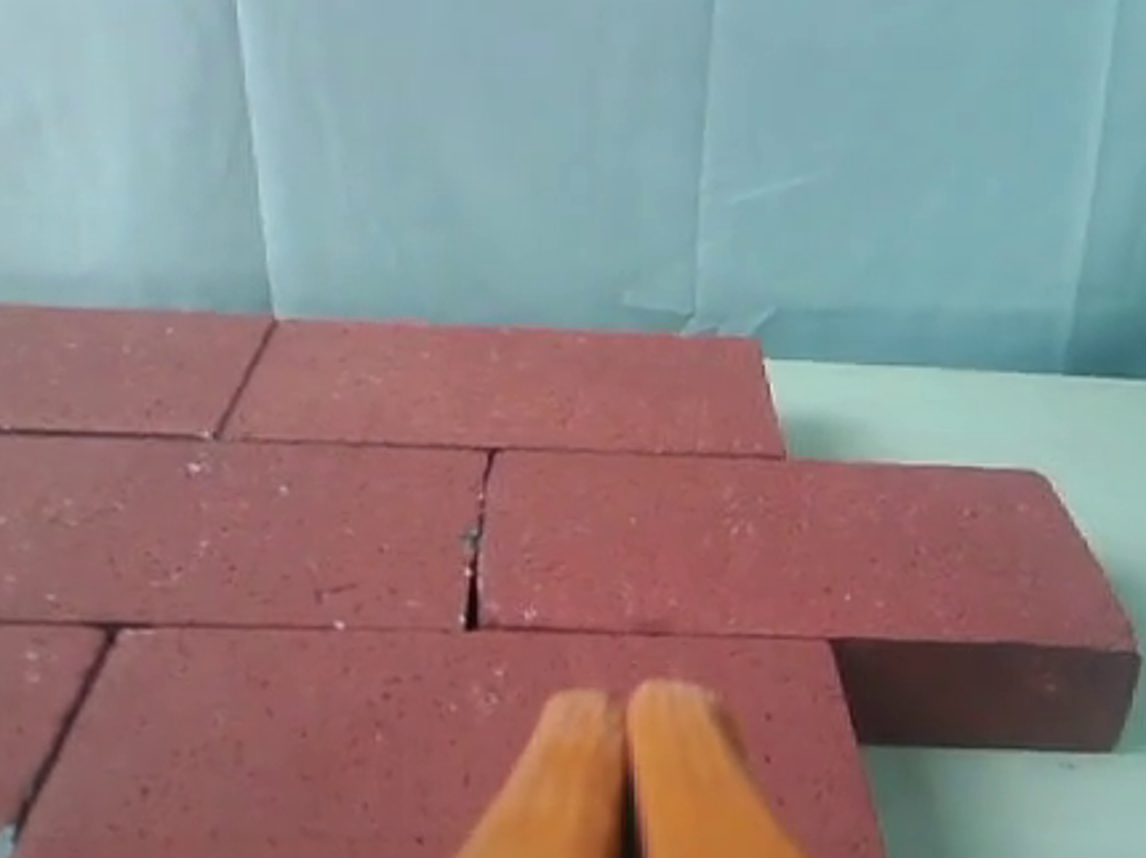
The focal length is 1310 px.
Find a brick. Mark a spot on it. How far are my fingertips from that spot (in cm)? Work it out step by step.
Where the fingertips would meet: at (632, 785), depth ≈ 12.0 cm
Brick: at (958, 592), depth ≈ 48.0 cm
Forward = object depth - fingertip depth = 48.0 - 12.0 = 36.0 cm
Right of the fingertips ≈ 11.7 cm
Down from the fingertips ≈ 2.5 cm
Distance = √(forward² + right² + down²) = √(36.0² + 11.7² + 2.5²) = 37.9 cm
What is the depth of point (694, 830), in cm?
9.0
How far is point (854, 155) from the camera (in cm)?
71.7
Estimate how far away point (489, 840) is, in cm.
8.8
